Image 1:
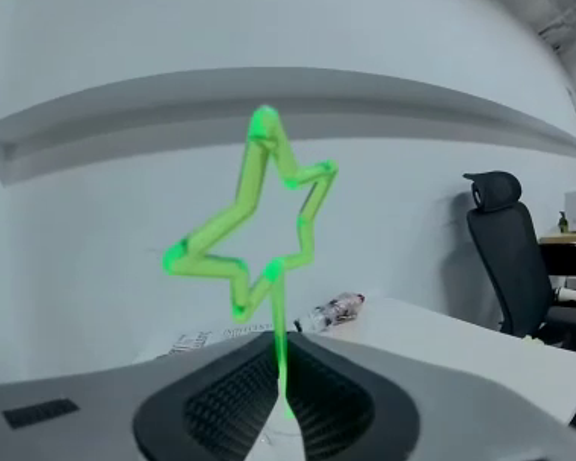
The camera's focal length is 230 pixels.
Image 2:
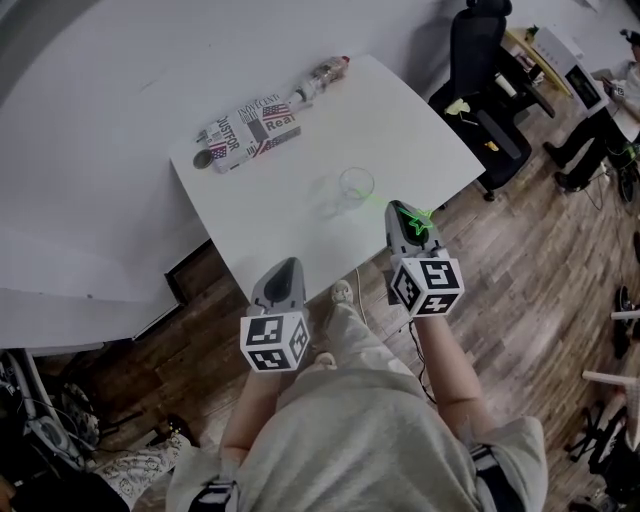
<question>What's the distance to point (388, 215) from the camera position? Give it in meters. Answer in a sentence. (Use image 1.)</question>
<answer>The depth of point (388, 215) is 0.796 m.</answer>
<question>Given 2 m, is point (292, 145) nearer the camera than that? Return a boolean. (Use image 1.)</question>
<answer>true</answer>
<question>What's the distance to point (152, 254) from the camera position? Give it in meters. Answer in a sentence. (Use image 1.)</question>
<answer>The scene depth at point (152, 254) is 0.603 m.</answer>
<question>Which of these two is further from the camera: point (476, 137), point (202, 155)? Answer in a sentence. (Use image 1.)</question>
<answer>Of point (476, 137) and point (202, 155), the more remote from the camera is point (476, 137).</answer>
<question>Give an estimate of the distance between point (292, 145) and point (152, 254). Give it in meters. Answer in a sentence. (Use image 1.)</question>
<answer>The straight-line distance between point (292, 145) and point (152, 254) is 0.554 m.</answer>
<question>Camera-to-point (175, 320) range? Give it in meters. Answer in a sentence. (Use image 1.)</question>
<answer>The camera sees point (175, 320) at a depth of 0.603 m.</answer>
